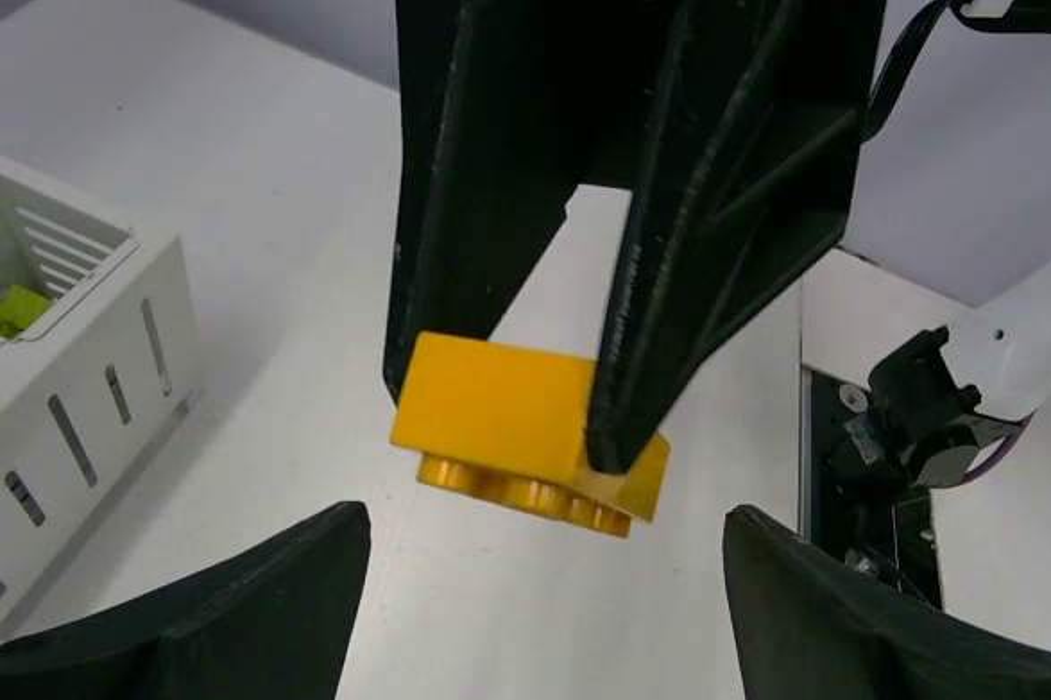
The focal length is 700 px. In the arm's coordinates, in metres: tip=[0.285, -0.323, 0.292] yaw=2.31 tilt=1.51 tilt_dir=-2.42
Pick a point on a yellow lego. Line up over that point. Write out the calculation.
Yellow lego: pixel (491, 414)
Where the gripper would land: (539, 518)
Gap right in the image ≈ -0.020 m
Gap up in the image ≈ -0.010 m (measured parallel to the ground, though from here the point appears above the landing spot)
Image right, in the arm's axes = (cos(yaw), sin(yaw)) = (cos(2.31), sin(2.31)) = (-0.674, 0.739)
Image up, in the arm's axes = (-sin(yaw), cos(yaw)) = (-0.739, -0.674)
Move = gap right × image right + gap up × image up = -0.020 × (-0.674, 0.739) + (-0.010) × (-0.739, -0.674) = (0.021, -0.008) m
New position = tip + move = (0.285, -0.323) + (0.021, -0.008) = (0.306, -0.331) m
Distance to move = √(0.021² + (-0.008)²) = 0.022 m
Lined up before moving (within 0.02 m)? 0.022 ≥ 0.02, so no
